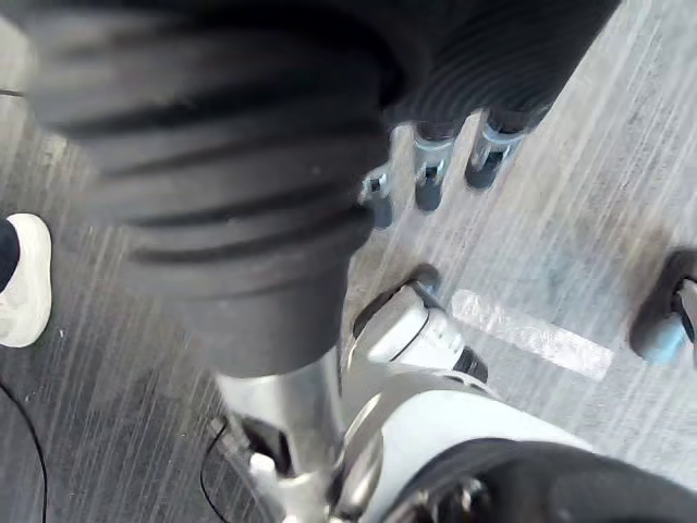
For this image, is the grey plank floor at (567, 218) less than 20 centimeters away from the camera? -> no
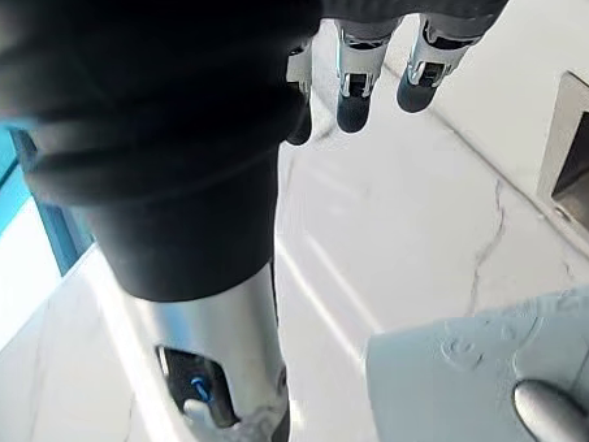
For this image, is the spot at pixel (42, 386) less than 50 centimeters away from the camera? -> no
